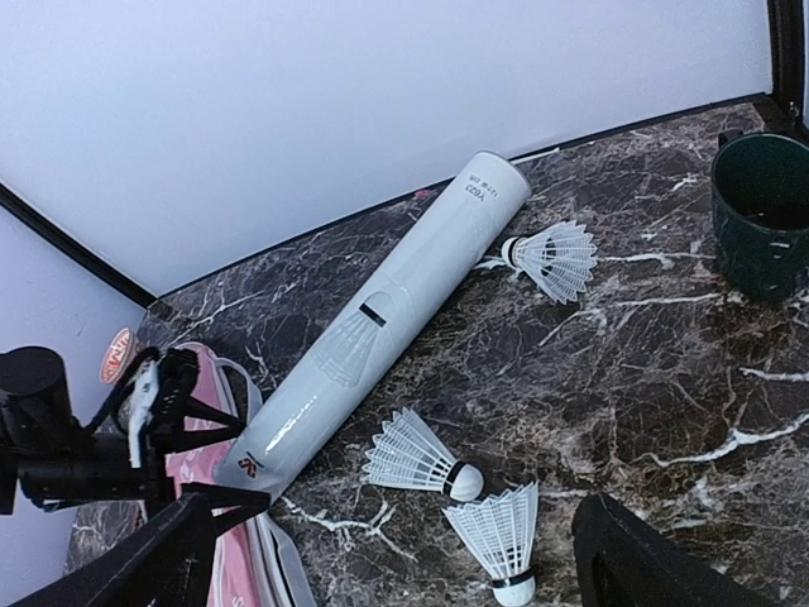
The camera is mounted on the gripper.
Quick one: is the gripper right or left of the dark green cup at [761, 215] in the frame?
Left

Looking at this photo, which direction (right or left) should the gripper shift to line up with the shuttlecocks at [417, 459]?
Right

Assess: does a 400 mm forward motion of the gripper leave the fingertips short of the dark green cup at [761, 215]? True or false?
False

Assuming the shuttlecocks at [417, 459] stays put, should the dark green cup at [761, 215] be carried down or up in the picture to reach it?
Down

